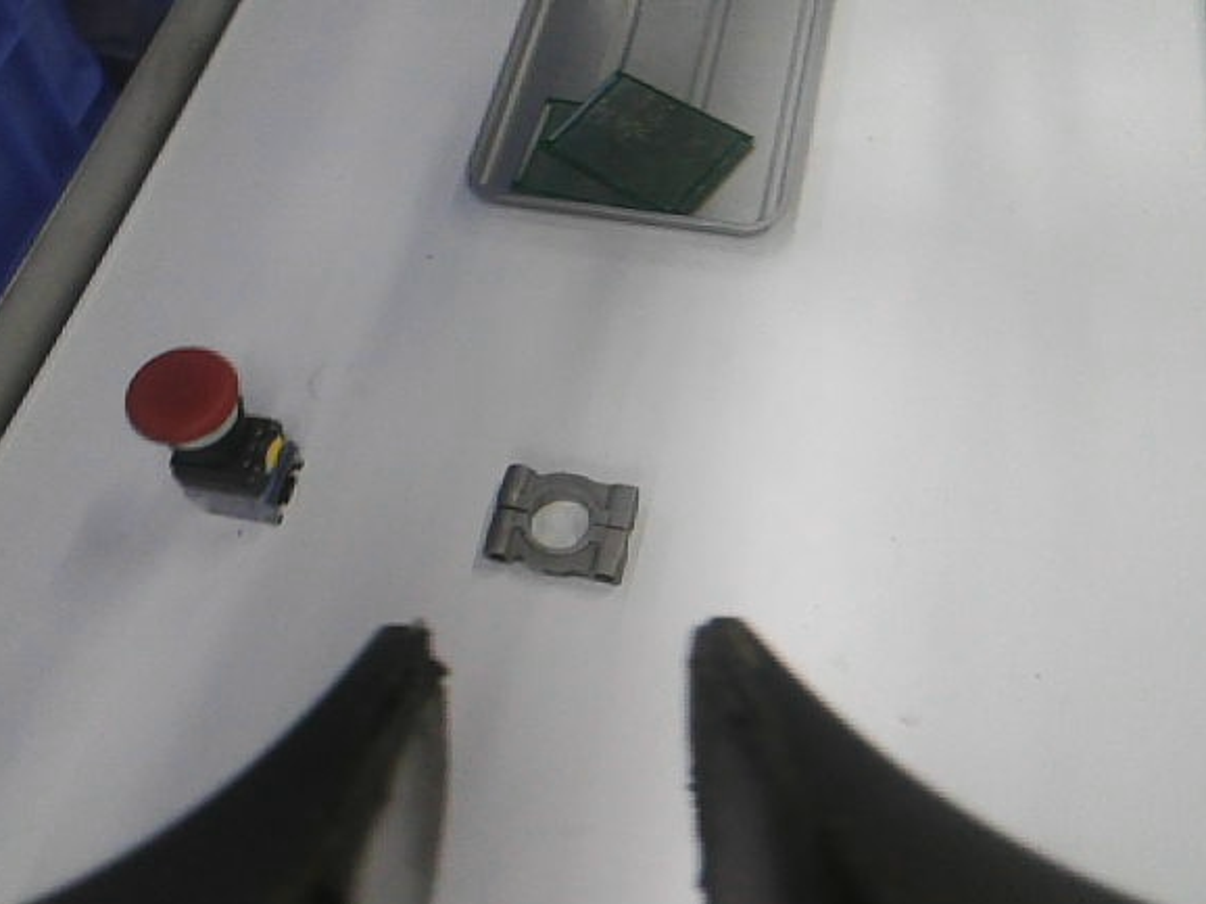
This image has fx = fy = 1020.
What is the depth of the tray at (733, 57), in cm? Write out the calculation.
Real size ≈ 15.0 cm
Edge pixels: (499, 81), (808, 120)
Size in pixels = √((808 − 499)² + (120 − 81)²) = 311 px
Depth = focal length × real size ÷ size in pixels = 1020 × 15.0 ÷ 311 = 49.2 cm
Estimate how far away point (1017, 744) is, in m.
0.346
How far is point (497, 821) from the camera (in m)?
0.348
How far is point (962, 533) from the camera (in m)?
0.382
